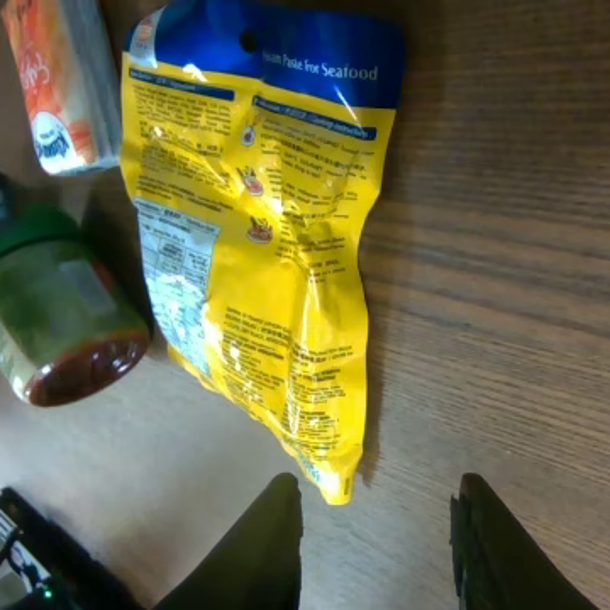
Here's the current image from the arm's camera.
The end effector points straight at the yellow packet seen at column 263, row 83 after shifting 34 millimeters to the left and 62 millimeters up.
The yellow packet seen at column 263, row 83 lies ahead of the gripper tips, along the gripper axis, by 114 millimeters.
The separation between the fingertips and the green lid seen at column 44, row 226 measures 255 millimeters.
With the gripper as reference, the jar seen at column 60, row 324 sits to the left.
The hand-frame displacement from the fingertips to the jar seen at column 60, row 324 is 146 millimeters to the left, 45 millimeters down and 156 millimeters forward.
